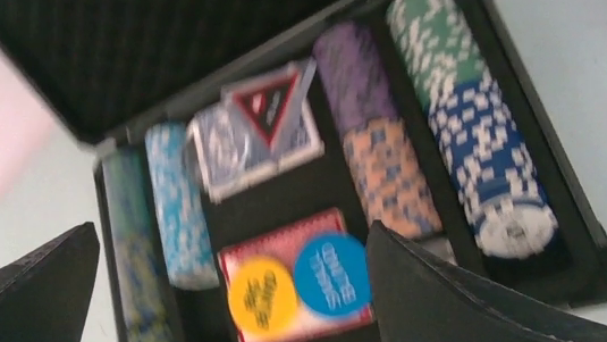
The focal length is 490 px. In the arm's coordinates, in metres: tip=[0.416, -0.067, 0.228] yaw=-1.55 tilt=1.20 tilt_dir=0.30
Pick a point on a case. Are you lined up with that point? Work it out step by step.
Case: pixel (140, 7)
Going straight down, the gripper lands at: (423, 266)
Offset right in the image ≈ -0.162 m
Offset up in the image ≈ 0.193 m
Image right, in the arm's axes = (cos(yaw), sin(yaw)) = (cos(-1.55), sin(-1.55)) = (0.021, -1.000)
Image up, in the arm's axes = (-sin(yaw), cos(yaw)) = (1.000, 0.021)
Move = offset right × image right + offset up × image up = -0.162 × (0.021, -1.000) + 0.193 × (1.000, 0.021) = (0.190, 0.166) m
Goal = tip + move = (0.416, -0.067) + (0.190, 0.166) = (0.606, 0.099) m
Distance to move = √(0.190² + 0.166²) = 0.252 m
Lined up (within 0.02 m)? 0.252 ≥ 0.02, so no
